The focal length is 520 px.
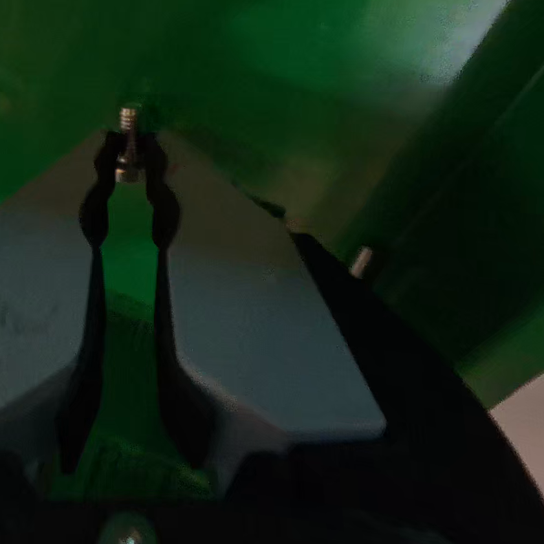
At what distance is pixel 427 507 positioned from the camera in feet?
0.223

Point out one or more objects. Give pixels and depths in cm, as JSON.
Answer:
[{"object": "bolt", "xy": [127, 154], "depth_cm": 13.1}]

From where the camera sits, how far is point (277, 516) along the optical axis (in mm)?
59

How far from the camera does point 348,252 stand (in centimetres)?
18.1

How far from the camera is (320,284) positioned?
0.091 m

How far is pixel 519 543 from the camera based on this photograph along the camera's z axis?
0.222 ft

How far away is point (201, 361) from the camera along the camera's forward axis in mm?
75

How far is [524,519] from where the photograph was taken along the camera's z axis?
7.0cm

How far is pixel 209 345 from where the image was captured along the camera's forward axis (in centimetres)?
7.7
